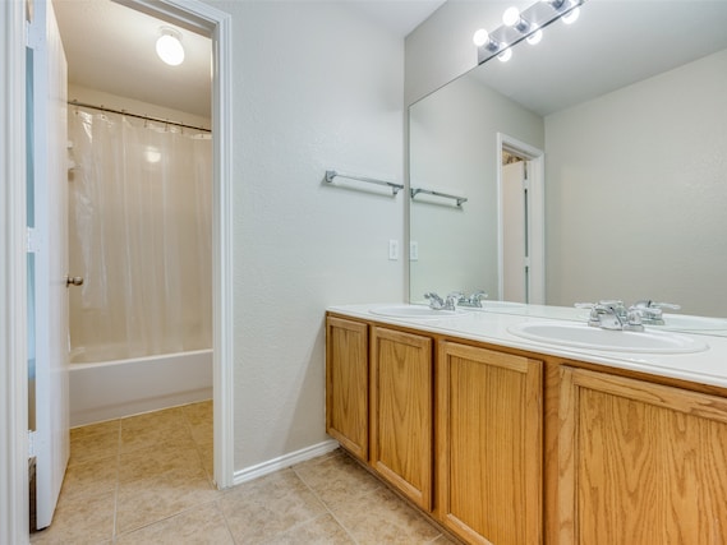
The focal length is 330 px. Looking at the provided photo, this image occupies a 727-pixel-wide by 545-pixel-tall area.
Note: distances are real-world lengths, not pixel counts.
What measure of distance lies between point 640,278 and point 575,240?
255mm

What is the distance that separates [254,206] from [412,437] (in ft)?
3.83

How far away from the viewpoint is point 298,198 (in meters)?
1.61

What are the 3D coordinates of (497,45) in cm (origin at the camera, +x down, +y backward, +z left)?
(-108, -155, -64)

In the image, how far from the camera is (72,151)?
87.9 inches

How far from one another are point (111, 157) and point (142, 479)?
2.13 metres

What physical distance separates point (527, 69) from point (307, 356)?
5.59 ft

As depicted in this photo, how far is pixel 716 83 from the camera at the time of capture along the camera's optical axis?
0.97 meters

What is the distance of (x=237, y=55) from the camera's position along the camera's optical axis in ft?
4.77

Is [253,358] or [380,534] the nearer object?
[380,534]

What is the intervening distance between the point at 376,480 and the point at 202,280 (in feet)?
6.83

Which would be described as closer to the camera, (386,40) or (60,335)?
(60,335)

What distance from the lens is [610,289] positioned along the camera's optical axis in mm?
1204

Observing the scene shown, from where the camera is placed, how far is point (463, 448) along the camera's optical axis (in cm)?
102

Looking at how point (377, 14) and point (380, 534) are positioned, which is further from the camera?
point (377, 14)

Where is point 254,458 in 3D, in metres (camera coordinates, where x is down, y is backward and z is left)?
(0.85, -1.50, 0.50)

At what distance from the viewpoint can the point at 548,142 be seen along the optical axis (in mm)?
1380

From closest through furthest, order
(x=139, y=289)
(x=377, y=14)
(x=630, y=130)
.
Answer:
(x=630, y=130) < (x=377, y=14) < (x=139, y=289)

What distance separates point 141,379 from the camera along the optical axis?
224cm

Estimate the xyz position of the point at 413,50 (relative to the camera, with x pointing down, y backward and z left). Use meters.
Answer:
(-1.35, -1.98, -0.30)

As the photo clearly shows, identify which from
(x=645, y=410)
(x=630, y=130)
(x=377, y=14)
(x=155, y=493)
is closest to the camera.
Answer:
(x=645, y=410)

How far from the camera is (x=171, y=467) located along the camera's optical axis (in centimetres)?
157

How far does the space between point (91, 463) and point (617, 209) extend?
2.57 m
